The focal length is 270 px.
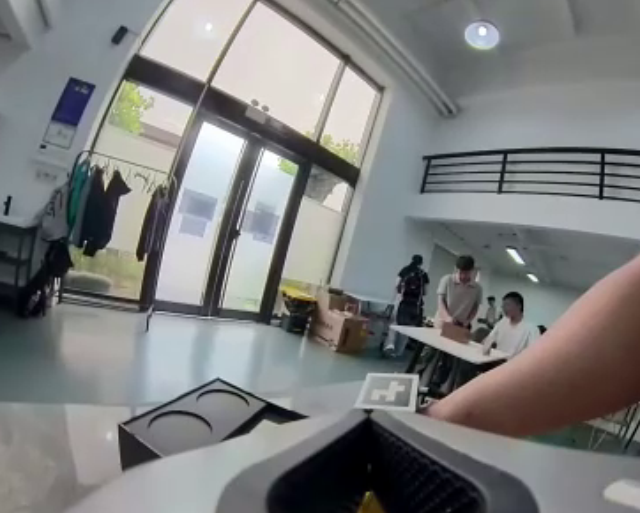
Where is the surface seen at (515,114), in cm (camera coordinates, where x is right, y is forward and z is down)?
(321.9, 357.5, -254.8)

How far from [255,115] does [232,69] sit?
675 mm

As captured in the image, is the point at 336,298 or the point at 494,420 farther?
the point at 336,298

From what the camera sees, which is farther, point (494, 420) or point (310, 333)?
point (310, 333)

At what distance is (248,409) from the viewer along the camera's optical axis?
1.247 feet

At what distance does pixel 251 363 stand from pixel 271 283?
1.505 m

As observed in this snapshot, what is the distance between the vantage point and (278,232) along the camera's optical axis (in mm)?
3782

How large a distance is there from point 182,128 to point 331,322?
298.7 centimetres

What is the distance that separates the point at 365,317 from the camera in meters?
3.818

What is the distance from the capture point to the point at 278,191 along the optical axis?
3.707 m

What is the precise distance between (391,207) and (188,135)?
3.252 m

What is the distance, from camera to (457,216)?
3.966m

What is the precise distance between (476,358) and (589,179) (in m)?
3.437

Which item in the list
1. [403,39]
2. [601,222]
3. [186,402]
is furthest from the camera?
[403,39]

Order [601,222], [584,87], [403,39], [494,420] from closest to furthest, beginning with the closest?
[494,420] → [601,222] → [584,87] → [403,39]

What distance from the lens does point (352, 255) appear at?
418.7cm

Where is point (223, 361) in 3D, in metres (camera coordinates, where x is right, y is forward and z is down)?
(-0.880, 2.263, 0.919)

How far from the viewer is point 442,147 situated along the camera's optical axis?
464.9cm

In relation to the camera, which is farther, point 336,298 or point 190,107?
point 336,298

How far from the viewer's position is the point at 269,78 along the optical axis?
11.046ft

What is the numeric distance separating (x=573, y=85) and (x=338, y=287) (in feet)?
16.948

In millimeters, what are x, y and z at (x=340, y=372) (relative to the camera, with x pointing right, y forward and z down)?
(190, 2633, 1211)

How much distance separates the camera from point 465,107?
4393 mm
